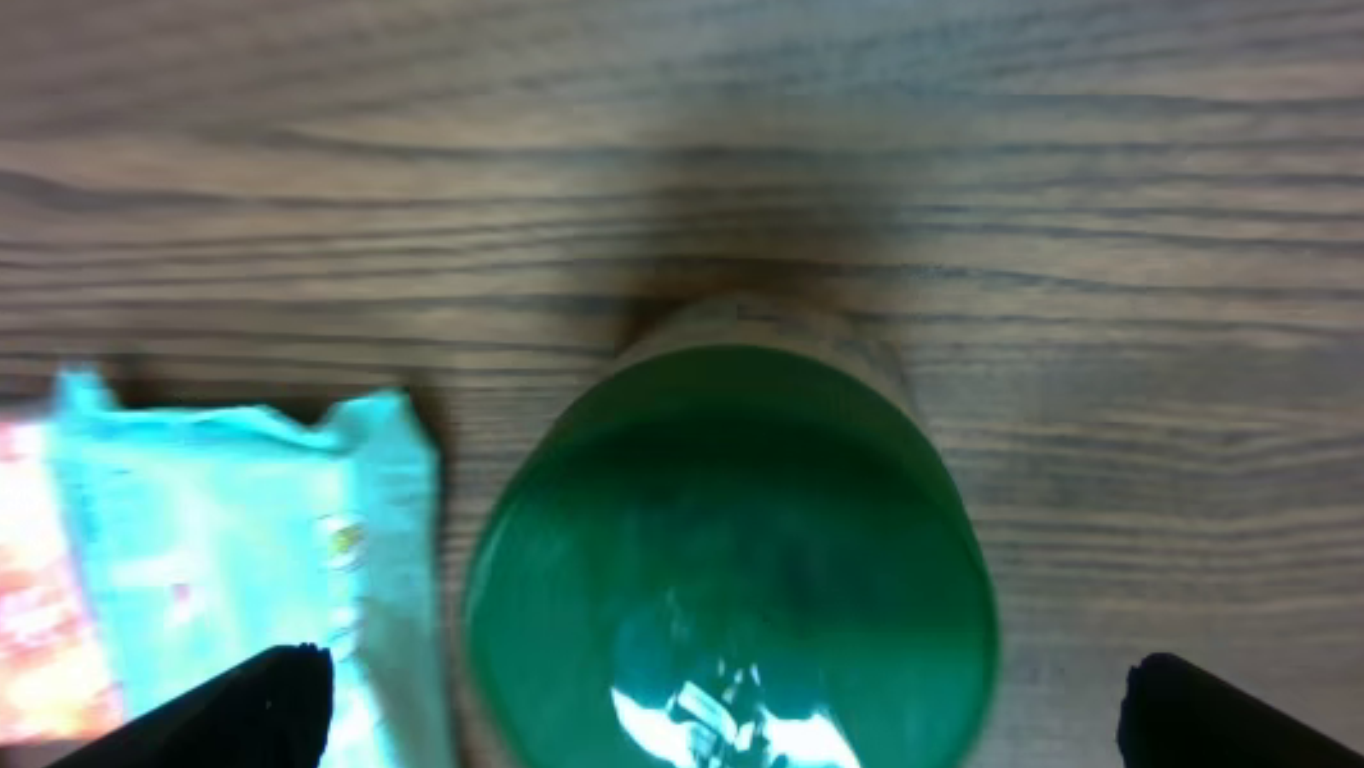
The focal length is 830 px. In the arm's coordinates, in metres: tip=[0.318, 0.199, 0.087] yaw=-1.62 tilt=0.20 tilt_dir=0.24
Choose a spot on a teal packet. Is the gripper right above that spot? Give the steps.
Teal packet: at (252, 518)
Spot straight below the gripper: (730, 668)
Offset right in the picture ≈ -0.100 m
Offset up in the picture ≈ -0.008 m, after correcting for the viewing angle (in raw pixels, the point is above the landing spot)
Picture right, in the arm's axes = (cos(yaw), sin(yaw)) = (cos(-1.62), sin(-1.62)) = (-0.049, -0.999)
Picture up, in the arm's axes = (-sin(yaw), cos(yaw)) = (0.999, -0.049)
Move = offset right · picture right + offset up · picture up = -0.100 · (-0.049, -0.999) + (-0.008) · (0.999, -0.049) = (-0.003, 0.100) m
Goal = tip + move = (0.318, 0.199) + (-0.003, 0.100) = (0.315, 0.299) m
Distance to move = √((-0.003)² + 0.100²) = 0.100 m
Lined up (within 0.02 m)? 0.100 ≥ 0.02, so no
